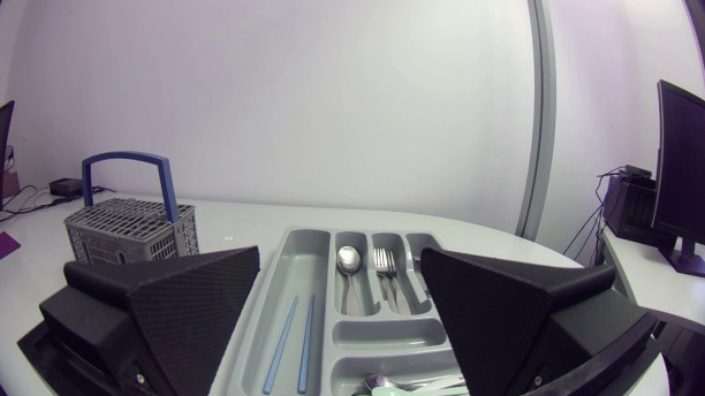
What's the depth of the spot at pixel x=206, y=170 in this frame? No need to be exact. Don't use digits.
Seventy-seven centimetres

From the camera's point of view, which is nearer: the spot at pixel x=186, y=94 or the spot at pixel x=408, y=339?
The spot at pixel x=408, y=339

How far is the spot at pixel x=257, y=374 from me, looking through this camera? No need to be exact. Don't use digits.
Twenty-one centimetres

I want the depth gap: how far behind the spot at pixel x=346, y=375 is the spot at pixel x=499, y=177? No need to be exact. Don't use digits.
Sixty-one centimetres

